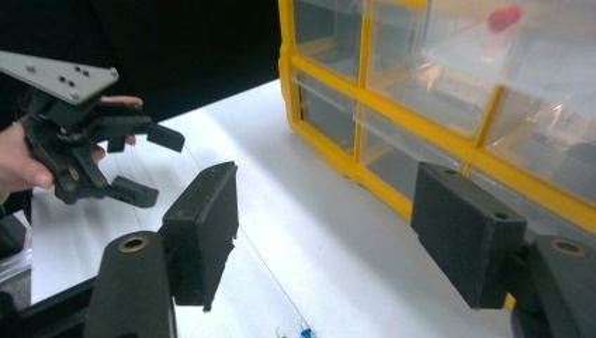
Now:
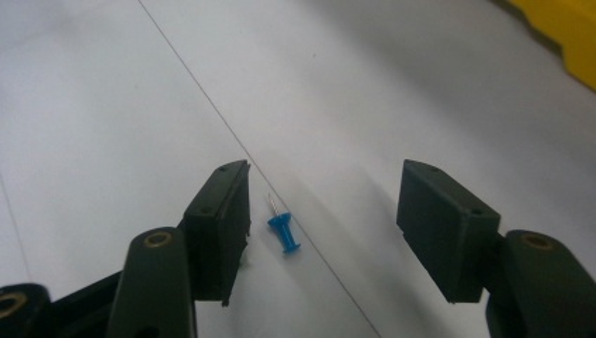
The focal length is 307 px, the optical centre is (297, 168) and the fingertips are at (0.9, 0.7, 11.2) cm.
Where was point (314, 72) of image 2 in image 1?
[320, 257]
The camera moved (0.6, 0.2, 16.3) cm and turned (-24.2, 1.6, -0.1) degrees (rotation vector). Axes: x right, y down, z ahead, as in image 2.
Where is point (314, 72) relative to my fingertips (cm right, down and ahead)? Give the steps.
In image 1: (320, 257)
Lens distortion: small
With the camera's turn undone = (320, 257) rotated by (24.2, -1.6, 0.1) degrees = (311, 125)
Shift in y = 125 - 72 = 53 px
Pixels from centre = 125 - 168 = -43 px
Depth = (focal length × move down - pixels from centre × move ahead) / shift = (307 × 0.2 - (-43) × 16.3) / 53 = (61.4 - (-700.9)) / 53 = 762.3 / 53 = 14.4 cm
Right of the camera = (x - centre x) × depth / focal length = (314 - 297) × 14.4 / 307 = 0.8 cm
Down from the camera = (y - centre y) × depth / focal length = (72 - 168) × 14.4 / 307 = -4.5 cm
Offset = (right, down, depth) - fingertips = (0.8, -4.5, 14.4) - (0.9, 0.7, 11.2) = (-0.1, -5.2, 3.2) cm
Would the fingertips close on that exact spot? no
